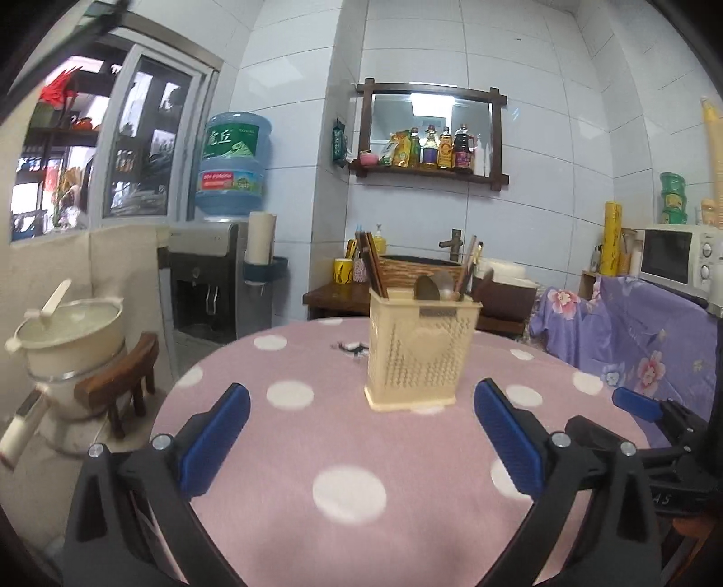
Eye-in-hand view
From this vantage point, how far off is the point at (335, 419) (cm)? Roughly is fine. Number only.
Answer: 33
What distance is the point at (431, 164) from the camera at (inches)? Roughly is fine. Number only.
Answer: 44
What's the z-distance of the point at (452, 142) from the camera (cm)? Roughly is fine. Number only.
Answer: 107
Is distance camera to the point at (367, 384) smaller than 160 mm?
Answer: No
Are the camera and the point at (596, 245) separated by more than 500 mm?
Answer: Yes
